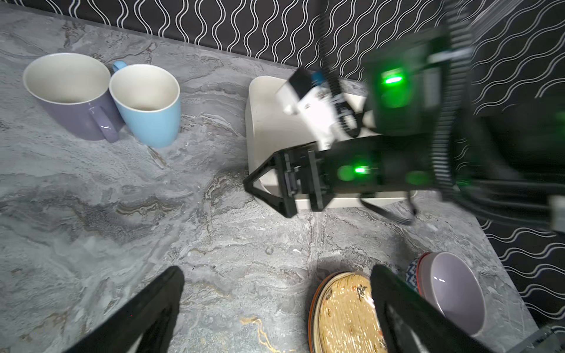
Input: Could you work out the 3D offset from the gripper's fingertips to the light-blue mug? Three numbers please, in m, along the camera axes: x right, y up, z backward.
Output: (-0.169, 0.116, -0.166)
